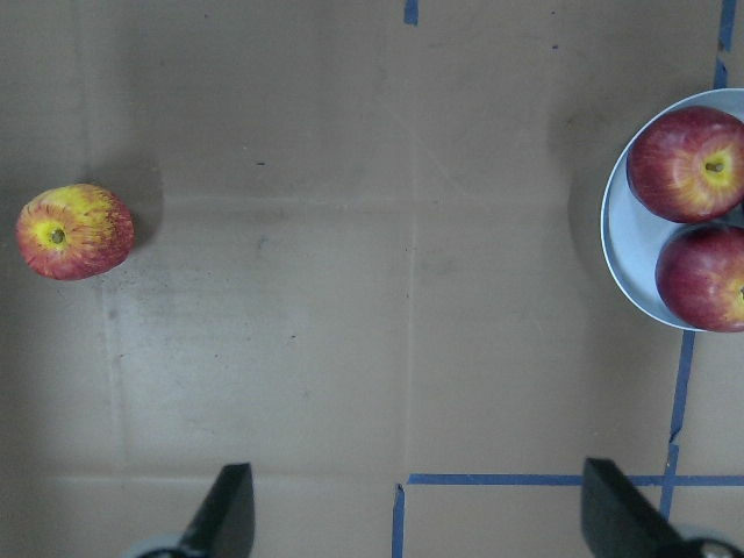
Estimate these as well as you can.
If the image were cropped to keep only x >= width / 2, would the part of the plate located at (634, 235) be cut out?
no
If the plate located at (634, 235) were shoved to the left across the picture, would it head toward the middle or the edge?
the middle
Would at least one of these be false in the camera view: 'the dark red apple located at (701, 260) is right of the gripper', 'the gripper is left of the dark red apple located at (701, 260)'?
no
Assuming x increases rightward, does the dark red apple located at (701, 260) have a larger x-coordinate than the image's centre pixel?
yes
